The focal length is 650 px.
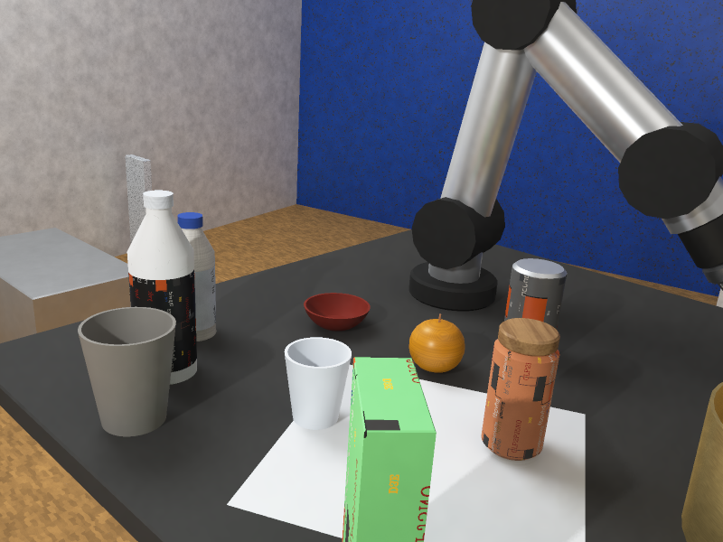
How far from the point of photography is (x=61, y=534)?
1.53 metres

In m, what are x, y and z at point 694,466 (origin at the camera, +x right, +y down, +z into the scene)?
(0.279, 0.164, 0.541)

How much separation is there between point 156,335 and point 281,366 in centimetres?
16.8

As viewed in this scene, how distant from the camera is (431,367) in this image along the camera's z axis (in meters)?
0.76

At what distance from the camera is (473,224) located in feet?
3.00

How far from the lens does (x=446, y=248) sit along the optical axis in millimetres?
946

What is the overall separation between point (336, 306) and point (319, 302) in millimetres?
26

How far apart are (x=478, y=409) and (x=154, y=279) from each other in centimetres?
37.3

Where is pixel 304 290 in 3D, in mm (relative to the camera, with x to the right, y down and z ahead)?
(-89, 30, 1007)

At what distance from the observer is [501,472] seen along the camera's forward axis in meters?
0.60

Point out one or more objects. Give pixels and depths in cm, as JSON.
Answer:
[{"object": "cup", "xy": [129, 368], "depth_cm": 58.9}, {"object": "bowl", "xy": [336, 310], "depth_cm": 91.9}, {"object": "jar", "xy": [521, 388], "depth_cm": 59.2}]

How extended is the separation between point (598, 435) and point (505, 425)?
131 millimetres

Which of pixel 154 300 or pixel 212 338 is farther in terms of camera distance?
pixel 212 338

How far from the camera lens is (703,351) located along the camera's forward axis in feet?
2.90

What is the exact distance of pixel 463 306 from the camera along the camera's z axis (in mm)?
960

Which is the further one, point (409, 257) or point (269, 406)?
point (409, 257)

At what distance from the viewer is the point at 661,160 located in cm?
74.2

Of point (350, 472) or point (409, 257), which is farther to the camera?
point (409, 257)
